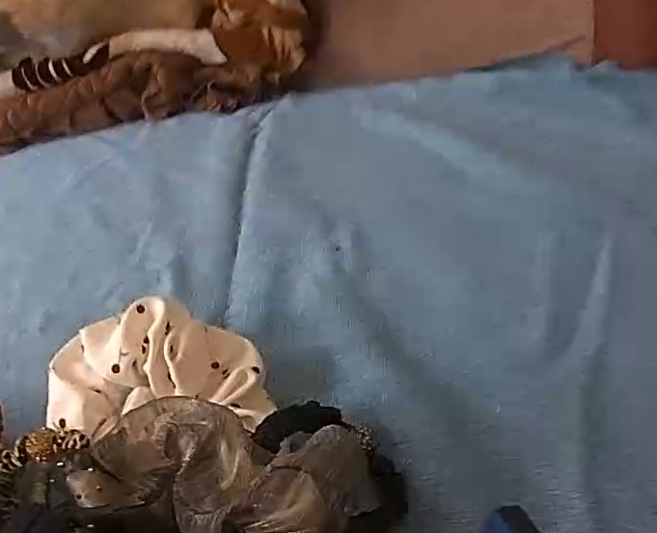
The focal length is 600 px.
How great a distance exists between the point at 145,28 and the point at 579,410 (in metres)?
0.421

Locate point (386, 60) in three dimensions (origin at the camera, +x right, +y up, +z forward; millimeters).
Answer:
(51, 176, 482)

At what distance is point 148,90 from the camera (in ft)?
1.503

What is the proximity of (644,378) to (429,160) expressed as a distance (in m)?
0.192

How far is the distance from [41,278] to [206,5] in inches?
10.71

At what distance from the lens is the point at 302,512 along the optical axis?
0.142 metres

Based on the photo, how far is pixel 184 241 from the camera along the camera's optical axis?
32.1 cm

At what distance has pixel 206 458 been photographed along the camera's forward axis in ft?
0.495

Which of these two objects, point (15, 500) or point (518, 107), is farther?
point (518, 107)

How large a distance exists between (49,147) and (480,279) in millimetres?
365

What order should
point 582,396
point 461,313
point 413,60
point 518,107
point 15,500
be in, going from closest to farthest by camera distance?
point 15,500, point 582,396, point 461,313, point 518,107, point 413,60

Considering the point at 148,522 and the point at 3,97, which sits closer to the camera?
the point at 148,522

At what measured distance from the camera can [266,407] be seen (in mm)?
218

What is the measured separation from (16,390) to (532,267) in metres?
0.255

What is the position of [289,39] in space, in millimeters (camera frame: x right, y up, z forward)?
(-28, 184, 452)

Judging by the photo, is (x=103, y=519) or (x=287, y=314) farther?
(x=287, y=314)

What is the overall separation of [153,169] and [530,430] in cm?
29.5

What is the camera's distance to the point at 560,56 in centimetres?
48.2

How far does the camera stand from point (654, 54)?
1.586ft

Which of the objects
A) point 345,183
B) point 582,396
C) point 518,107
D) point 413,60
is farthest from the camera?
point 413,60

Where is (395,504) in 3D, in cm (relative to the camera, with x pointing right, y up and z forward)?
(2.4, -8.1, 19.2)

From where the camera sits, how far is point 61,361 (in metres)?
0.217

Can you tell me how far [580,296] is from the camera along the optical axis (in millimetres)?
260
